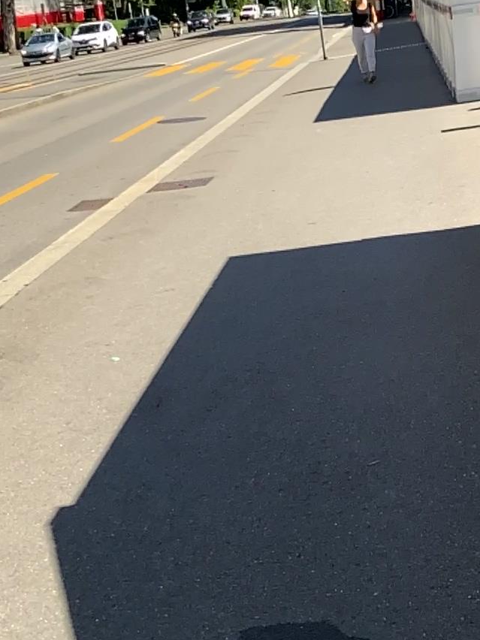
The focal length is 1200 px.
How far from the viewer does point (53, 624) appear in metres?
3.02

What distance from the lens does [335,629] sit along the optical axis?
9.06 ft

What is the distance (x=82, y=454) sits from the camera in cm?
469

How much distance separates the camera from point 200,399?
4.52 meters

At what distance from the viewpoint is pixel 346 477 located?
3621mm

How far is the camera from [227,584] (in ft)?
10.0
